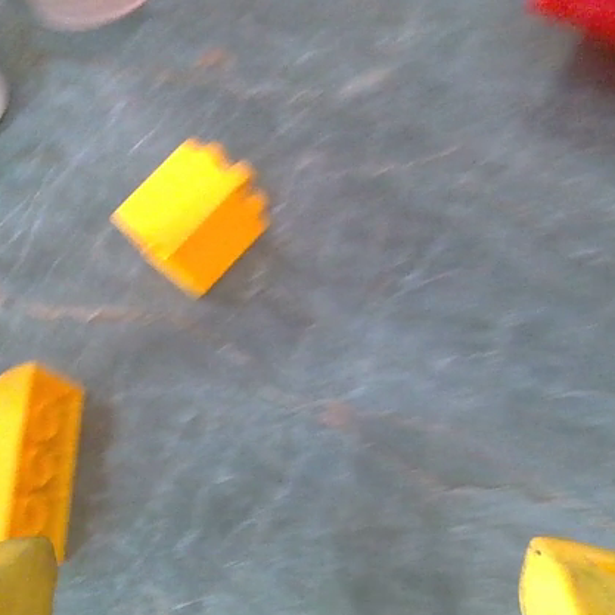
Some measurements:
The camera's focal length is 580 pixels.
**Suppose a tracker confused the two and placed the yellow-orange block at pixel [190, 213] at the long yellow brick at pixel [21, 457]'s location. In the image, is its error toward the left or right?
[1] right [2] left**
[2]

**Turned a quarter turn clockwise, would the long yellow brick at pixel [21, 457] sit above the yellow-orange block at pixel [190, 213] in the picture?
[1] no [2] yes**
[2]

